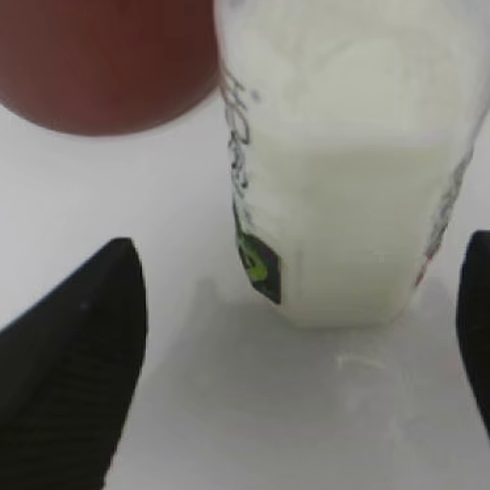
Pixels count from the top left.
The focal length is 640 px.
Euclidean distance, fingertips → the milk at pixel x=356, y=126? 3.4 cm.
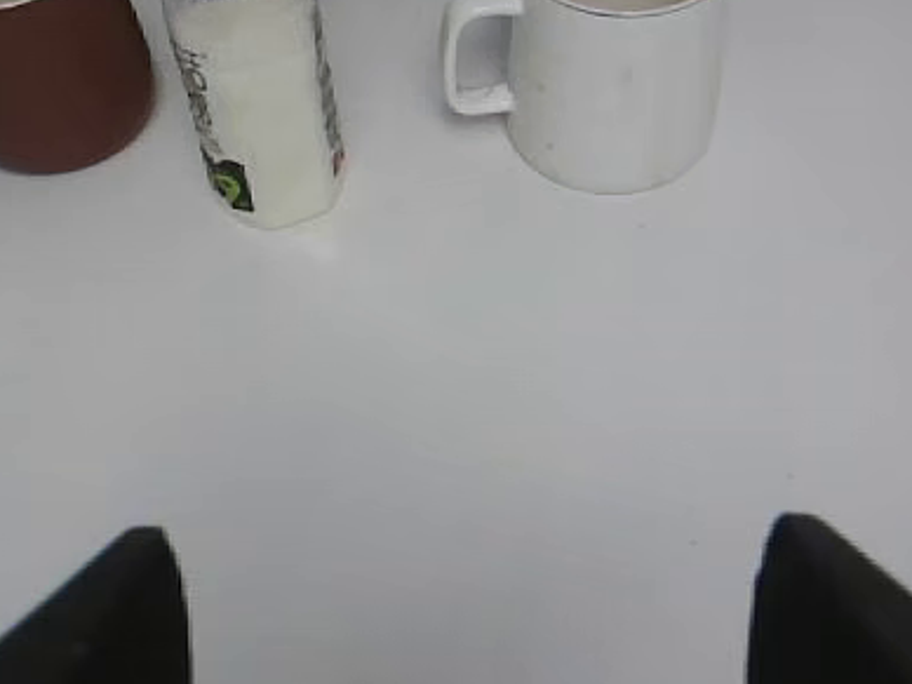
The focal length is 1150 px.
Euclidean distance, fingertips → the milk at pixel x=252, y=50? 31.9 cm.
